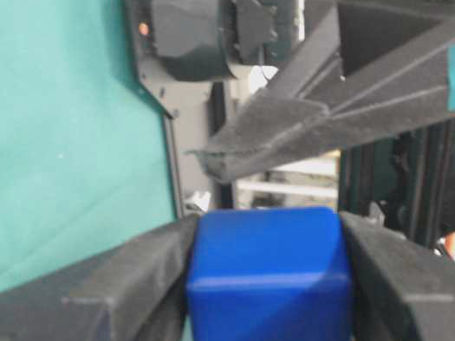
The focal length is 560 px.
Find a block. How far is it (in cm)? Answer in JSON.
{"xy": [269, 305], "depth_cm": 12.9}
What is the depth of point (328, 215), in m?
0.150
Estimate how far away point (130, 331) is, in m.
0.098
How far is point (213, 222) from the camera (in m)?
0.148
